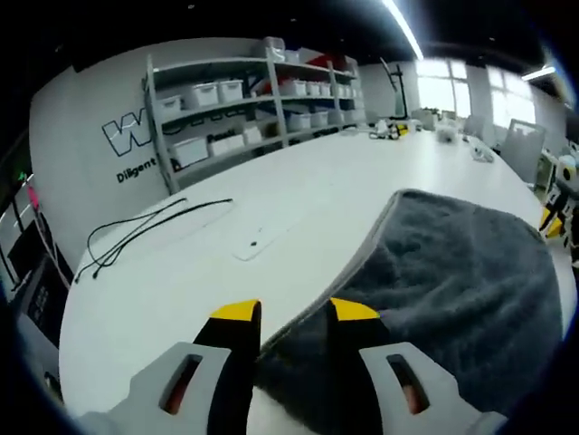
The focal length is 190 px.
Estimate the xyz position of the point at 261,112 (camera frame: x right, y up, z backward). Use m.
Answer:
(-0.564, 1.844, -3.027)

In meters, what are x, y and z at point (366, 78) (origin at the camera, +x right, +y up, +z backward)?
(2.302, 4.290, -4.489)

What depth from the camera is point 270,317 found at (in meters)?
0.17

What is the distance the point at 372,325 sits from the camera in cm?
7.3

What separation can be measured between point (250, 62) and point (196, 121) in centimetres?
114.9

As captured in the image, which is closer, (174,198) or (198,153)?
(174,198)

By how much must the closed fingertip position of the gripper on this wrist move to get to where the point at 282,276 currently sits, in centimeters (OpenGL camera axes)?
(-0.9, -2.0, -9.5)

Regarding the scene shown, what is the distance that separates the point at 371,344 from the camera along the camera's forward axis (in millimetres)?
61

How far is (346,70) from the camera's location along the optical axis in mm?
3949

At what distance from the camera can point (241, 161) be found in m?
2.82

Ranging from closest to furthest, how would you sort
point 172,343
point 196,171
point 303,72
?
point 172,343 → point 196,171 → point 303,72

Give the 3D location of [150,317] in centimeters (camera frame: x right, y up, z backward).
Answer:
(-18.7, -13.2, -17.4)

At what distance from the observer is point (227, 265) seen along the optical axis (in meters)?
0.25

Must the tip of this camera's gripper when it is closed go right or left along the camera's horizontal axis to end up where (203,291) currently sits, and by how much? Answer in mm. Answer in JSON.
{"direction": "left", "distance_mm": 112}

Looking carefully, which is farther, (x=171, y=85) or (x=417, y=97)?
(x=417, y=97)

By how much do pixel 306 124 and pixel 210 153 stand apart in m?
1.77

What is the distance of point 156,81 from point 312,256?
2.51m

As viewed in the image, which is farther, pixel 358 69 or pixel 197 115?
pixel 358 69

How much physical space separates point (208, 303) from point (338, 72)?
4.58m

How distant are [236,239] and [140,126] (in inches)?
105.33

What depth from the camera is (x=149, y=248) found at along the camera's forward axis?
333 mm

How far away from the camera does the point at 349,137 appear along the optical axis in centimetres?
112.8

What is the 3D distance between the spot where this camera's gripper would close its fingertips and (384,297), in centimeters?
8.6

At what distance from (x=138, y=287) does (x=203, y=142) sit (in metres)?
2.31

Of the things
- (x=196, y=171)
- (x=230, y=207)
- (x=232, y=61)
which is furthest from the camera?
(x=196, y=171)

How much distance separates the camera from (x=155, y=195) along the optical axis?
210.5 centimetres

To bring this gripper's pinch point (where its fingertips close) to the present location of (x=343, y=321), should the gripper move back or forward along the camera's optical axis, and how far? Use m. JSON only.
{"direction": "back", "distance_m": 0.045}
